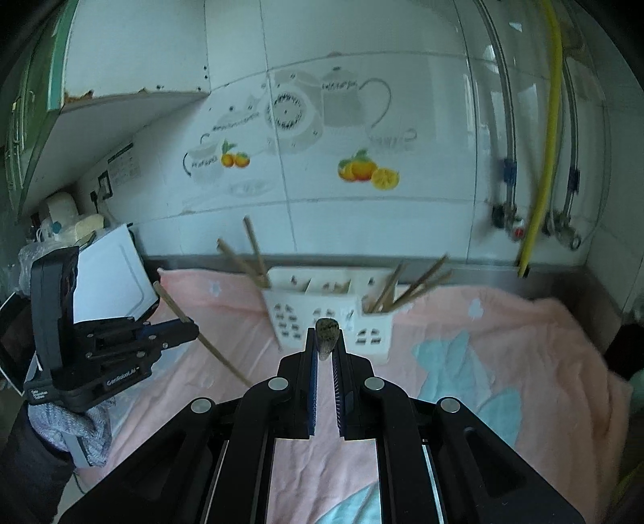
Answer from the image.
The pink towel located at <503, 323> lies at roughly 370 mm from the camera.
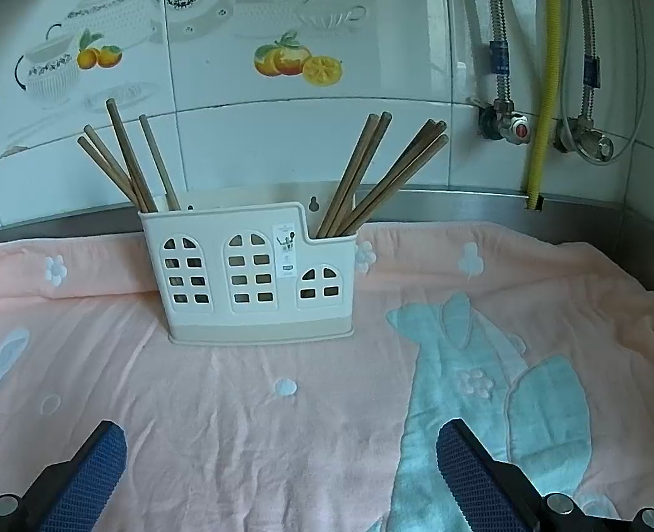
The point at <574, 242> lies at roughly 467 mm from the camera.
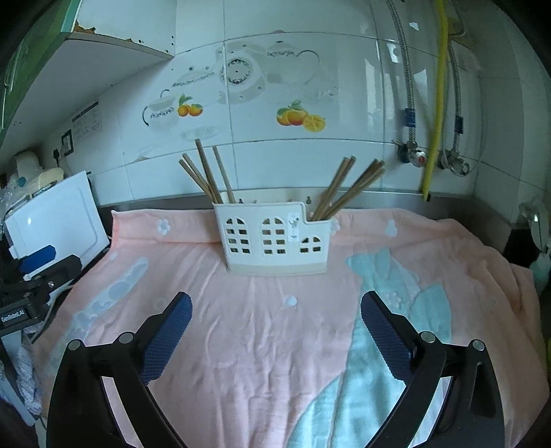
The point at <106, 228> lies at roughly 531 mm from the camera.
